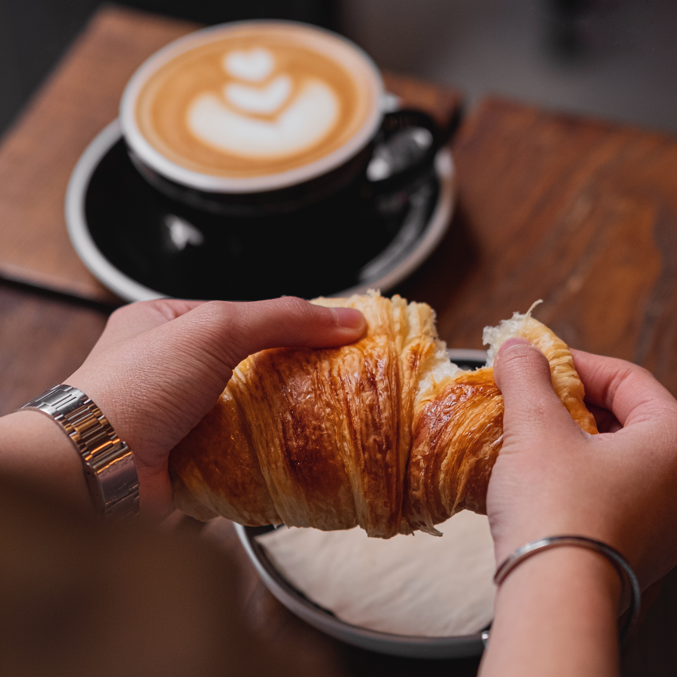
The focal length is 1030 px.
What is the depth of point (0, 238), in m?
0.51
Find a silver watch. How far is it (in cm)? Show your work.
Pixel: (95, 449)
Edges: (54, 386), (135, 514)
Size in pixels = √((135 − 54)² + (514 − 386)²) = 151 px
Real size ≈ 4.7 cm
Distance = focal length × real size ÷ size in pixels = 1030 × 4.7 ÷ 151 = 32.1 cm
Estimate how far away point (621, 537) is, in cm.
29.1
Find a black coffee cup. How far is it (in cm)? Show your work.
Pixel: (307, 184)
Edges: (123, 133), (443, 143)
Size in pixels = √((443 − 123)² + (143 − 133)²) = 320 px
Real size ≈ 14.5 cm
Distance = focal length × real size ÷ size in pixels = 1030 × 14.5 ÷ 320 = 46.7 cm
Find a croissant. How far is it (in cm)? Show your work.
Pixel: (359, 427)
Edges: (172, 478), (575, 373)
Size in pixels = √((575 − 172)² + (478 − 373)²) = 416 px
Real size ≈ 13.8 cm
Distance = focal length × real size ÷ size in pixels = 1030 × 13.8 ÷ 416 = 34.2 cm
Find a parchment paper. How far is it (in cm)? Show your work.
Pixel: (395, 575)
Edges: (271, 559), (494, 587)
Size in pixels = √((494 − 271)² + (587 − 559)²) = 225 px
Real size ≈ 8.3 cm
Distance = focal length × real size ÷ size in pixels = 1030 × 8.3 ÷ 225 = 38.0 cm
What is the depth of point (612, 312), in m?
0.47
